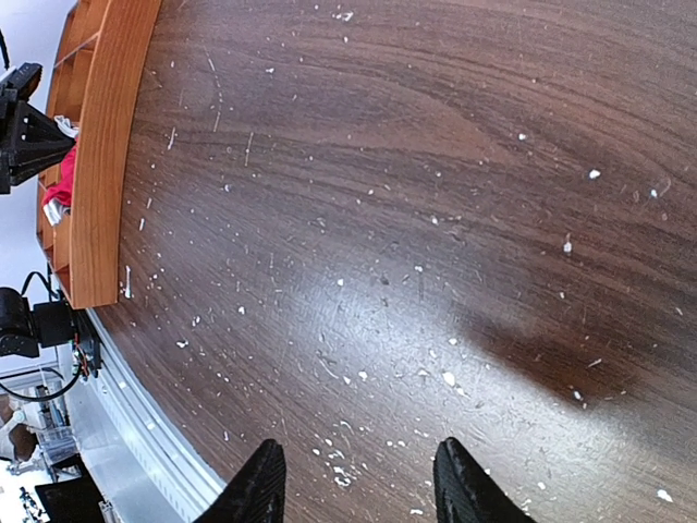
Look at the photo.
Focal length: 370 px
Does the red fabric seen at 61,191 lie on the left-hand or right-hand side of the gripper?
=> Left.
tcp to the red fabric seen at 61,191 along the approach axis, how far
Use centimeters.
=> 20.5 centimeters.
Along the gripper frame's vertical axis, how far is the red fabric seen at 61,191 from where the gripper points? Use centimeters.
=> 4.0 centimeters up.
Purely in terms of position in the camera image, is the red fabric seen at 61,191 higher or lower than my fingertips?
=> Higher.
